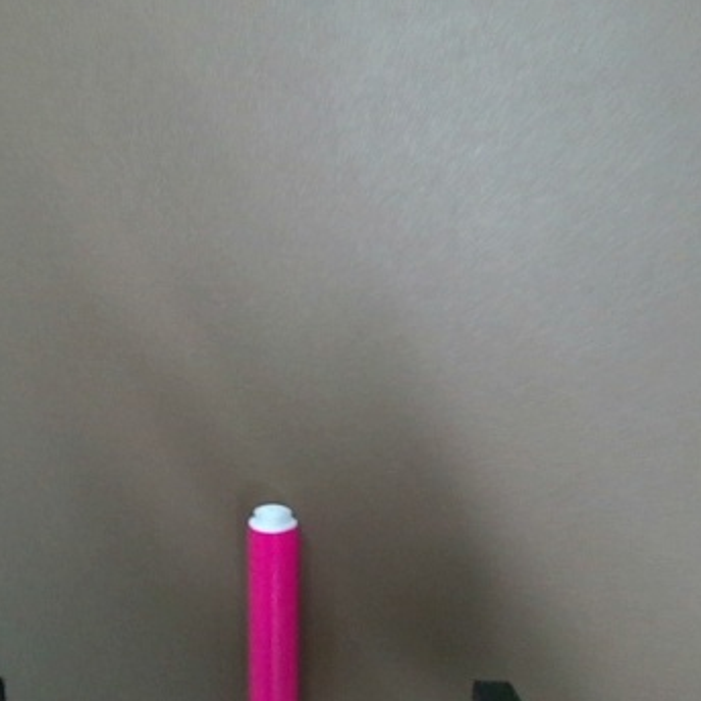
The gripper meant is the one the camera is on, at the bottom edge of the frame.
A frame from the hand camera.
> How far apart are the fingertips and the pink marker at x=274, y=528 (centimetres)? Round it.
~9 centimetres
